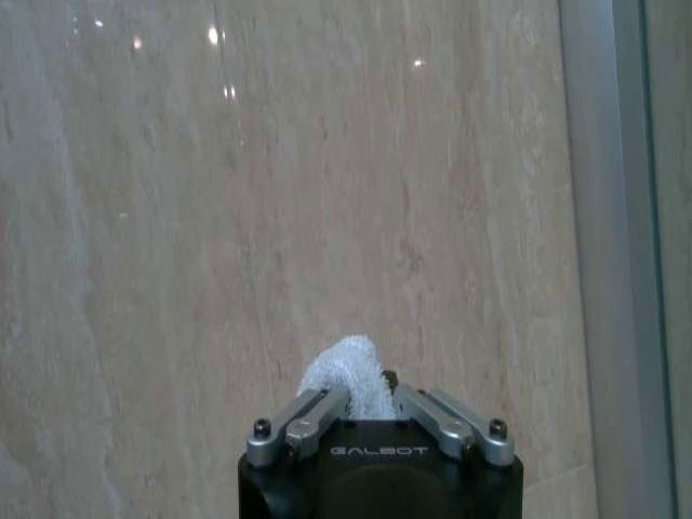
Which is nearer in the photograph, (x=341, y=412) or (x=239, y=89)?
(x=341, y=412)

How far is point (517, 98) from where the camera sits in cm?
24.6

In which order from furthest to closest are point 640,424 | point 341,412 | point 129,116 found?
point 640,424 > point 129,116 > point 341,412

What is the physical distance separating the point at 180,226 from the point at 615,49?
290 mm

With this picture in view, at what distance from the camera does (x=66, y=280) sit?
199mm

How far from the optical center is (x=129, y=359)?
8.12 inches

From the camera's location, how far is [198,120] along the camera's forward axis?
0.208m

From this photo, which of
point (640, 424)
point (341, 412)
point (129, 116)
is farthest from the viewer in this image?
point (640, 424)

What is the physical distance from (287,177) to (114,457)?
0.163m

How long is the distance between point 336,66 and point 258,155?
65 mm

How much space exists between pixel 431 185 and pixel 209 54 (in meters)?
0.152

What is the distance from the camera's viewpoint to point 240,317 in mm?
217

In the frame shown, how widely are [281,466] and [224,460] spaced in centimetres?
12.6

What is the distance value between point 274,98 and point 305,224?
61 millimetres

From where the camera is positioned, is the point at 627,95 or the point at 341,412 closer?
the point at 341,412

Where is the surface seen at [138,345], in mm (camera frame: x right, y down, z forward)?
(-127, 35, 207)

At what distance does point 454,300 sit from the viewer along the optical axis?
24.3cm

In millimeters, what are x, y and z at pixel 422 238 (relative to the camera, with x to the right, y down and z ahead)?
(47, -14, 237)

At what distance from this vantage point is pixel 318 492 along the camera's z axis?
104mm

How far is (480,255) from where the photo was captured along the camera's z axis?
0.245 metres

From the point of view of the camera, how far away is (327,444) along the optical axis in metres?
0.127

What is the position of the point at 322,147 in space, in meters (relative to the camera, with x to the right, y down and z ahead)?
(-0.018, -0.056, 0.222)

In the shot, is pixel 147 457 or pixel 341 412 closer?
pixel 341 412
